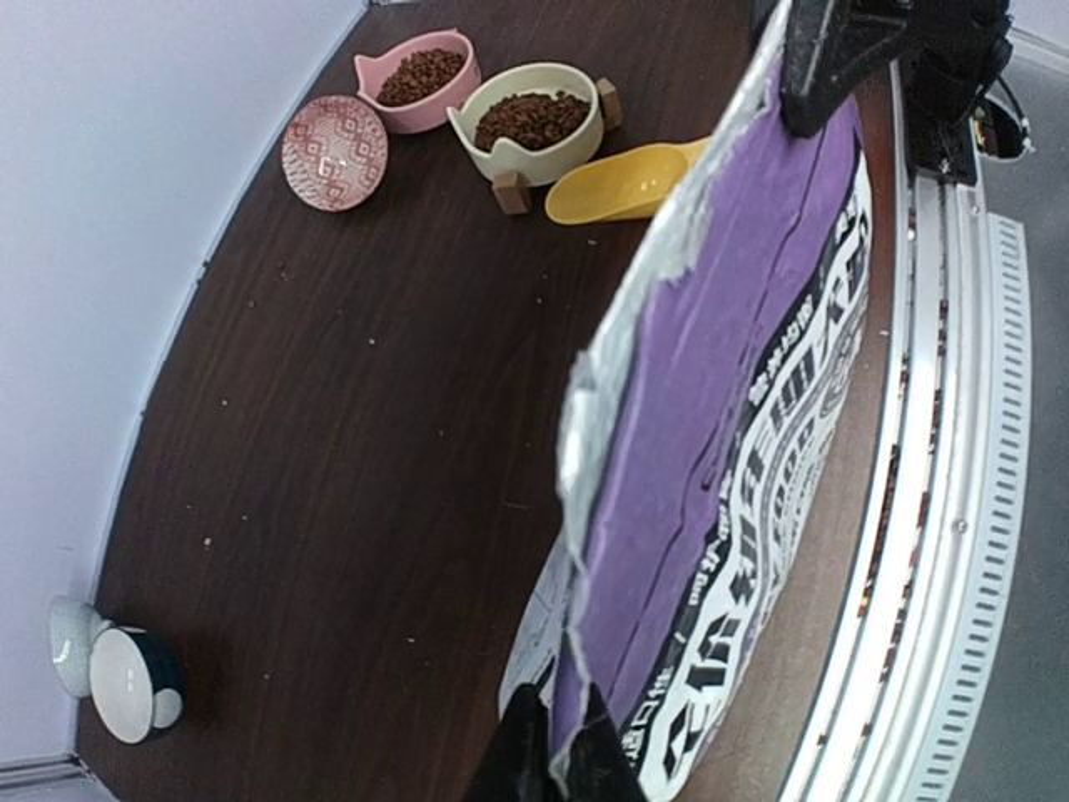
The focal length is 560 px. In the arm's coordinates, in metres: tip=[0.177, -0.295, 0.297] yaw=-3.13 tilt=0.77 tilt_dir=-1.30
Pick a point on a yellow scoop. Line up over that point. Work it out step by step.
Yellow scoop: pixel (628, 184)
Spot straight below the gripper: (556, 709)
Offset right in the picture ≈ -0.001 m
Offset up in the picture ≈ 0.315 m
Picture right, in the arm's axes = (cos(yaw), sin(yaw)) = (cos(-3.13), sin(-3.13)) = (-1.000, -0.012)
Picture up, in the arm's axes = (-sin(yaw), cos(yaw)) = (0.012, -1.000)
Move = offset right · picture right + offset up · picture up = -0.001 · (-1.000, -0.012) + 0.315 · (0.012, -1.000) = (0.005, -0.315) m
Goal = tip + move = (0.177, -0.295) + (0.005, -0.315) = (0.182, -0.610) m
Distance to move = √(0.005² + (-0.315)²) = 0.315 m
Lined up to begin with (within 0.02 m)? 0.315 ≥ 0.02, so no
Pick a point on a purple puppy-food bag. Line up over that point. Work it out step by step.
Purple puppy-food bag: pixel (710, 380)
Spot straight below the gripper: (556, 709)
Offset right in the picture ≈ 0.030 m
Offset up in the picture ≈ 0.060 m
Picture right, in the arm's axes = (cos(yaw), sin(yaw)) = (cos(-3.13), sin(-3.13)) = (-1.000, -0.012)
Picture up, in the arm's axes = (-sin(yaw), cos(yaw)) = (0.012, -1.000)
Move = offset right · picture right + offset up · picture up = 0.030 · (-1.000, -0.012) + 0.060 · (0.012, -1.000) = (-0.029, -0.060) m
Goal = tip + move = (0.177, -0.295) + (-0.029, -0.060) = (0.148, -0.355) m
Distance to move = √((-0.029)² + (-0.060)²) = 0.067 m
Lined up to begin with (within 0.02 m)? 0.067 ≥ 0.02, so no
